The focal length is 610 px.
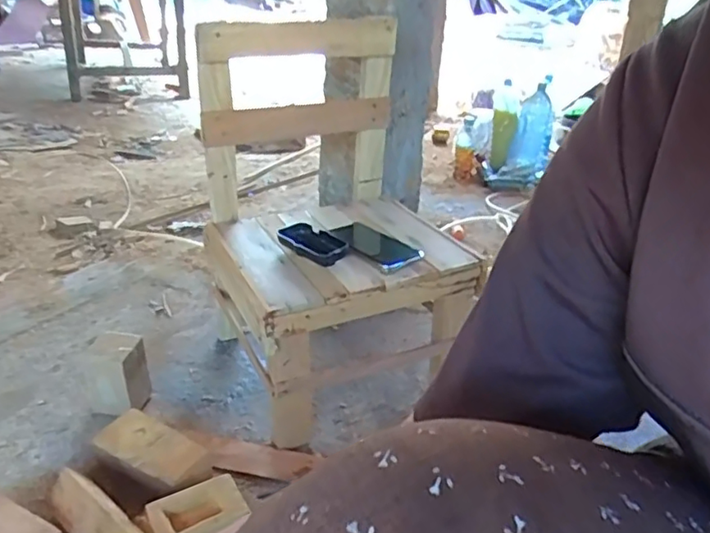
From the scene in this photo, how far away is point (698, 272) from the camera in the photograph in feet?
0.690

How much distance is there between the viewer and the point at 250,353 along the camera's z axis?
104.0 cm

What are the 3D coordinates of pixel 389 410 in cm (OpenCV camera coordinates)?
(5.1, 21.7, 91.6)

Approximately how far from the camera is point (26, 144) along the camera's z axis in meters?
2.419

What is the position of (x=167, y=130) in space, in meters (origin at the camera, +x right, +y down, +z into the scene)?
(-0.808, -0.585, 2.618)

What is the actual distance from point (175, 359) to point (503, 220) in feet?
2.833

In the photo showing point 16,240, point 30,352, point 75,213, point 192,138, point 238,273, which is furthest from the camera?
point 192,138

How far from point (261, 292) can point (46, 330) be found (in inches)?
21.33

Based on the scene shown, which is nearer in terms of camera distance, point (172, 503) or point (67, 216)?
point (172, 503)

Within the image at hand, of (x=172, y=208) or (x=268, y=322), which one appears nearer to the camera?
(x=268, y=322)

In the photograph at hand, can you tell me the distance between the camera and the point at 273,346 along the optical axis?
2.417ft

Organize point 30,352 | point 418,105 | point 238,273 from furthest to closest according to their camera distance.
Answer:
point 418,105 → point 30,352 → point 238,273

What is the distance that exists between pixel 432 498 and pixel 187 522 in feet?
2.078

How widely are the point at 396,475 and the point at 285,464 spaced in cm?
69.5

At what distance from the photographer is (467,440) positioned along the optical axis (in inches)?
6.45

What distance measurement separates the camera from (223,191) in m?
0.935

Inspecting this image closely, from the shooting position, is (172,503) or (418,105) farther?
(418,105)

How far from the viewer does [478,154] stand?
2.017 metres

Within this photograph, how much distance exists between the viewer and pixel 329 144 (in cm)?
114.5

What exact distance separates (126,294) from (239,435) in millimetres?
485

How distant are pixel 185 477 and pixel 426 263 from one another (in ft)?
1.337

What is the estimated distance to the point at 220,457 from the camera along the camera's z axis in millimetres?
798

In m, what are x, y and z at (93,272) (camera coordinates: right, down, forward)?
(-0.549, 0.013, 1.277)
